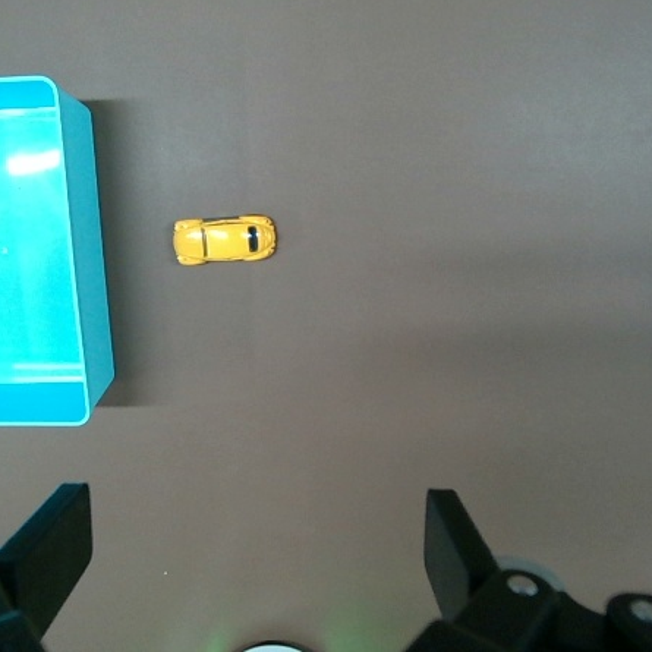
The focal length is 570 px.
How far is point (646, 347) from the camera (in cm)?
61.9
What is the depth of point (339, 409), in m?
0.643
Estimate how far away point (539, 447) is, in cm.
64.5
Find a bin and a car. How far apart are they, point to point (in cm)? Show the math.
Bin: pixel (93, 242), depth ≈ 58.1 cm
Car: pixel (224, 242), depth ≈ 57.6 cm
Difference in the image plane ≈ 13.6 cm
Depth difference = 58.1 - 57.6 = 0.5 cm
Straight-line distance = √(difference in the image plane² + depth difference²) = √(13.6² + 0.5²) = 13.6 cm
